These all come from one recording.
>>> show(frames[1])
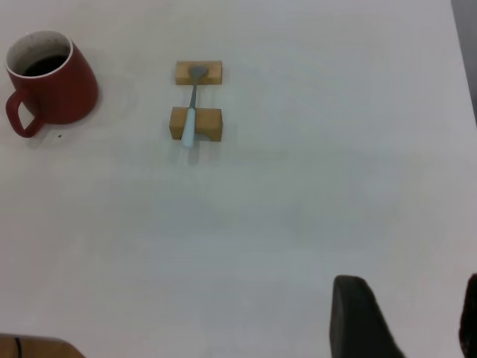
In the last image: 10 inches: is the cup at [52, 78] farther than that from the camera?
Yes.
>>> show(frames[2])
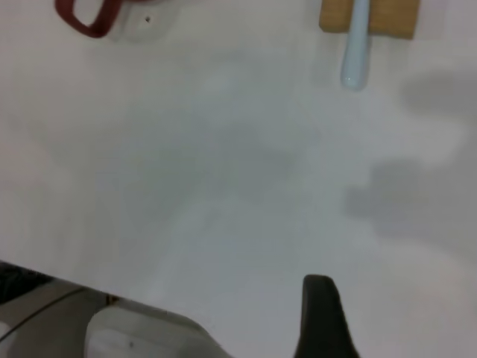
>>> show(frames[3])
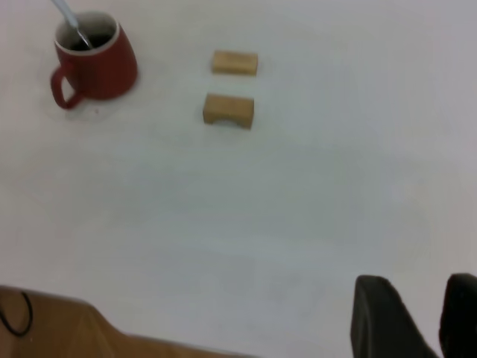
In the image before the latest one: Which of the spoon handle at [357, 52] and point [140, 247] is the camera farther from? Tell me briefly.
Probably point [140, 247].
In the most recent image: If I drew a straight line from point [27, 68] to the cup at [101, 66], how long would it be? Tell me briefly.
~5.5 inches
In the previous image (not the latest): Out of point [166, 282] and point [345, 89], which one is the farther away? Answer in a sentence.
The more distant is point [166, 282].
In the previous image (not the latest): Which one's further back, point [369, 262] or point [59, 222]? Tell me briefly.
point [59, 222]
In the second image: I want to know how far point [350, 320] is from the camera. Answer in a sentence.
It's roughly 14.1 inches from the lens.
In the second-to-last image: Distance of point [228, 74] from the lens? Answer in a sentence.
It's about 14.7 inches away.
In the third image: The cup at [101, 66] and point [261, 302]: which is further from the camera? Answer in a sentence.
It's the cup at [101, 66].
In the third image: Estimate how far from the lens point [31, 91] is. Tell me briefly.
About 23.6 inches.
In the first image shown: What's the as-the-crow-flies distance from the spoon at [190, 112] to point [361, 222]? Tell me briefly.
Estimated: 9.2 inches.
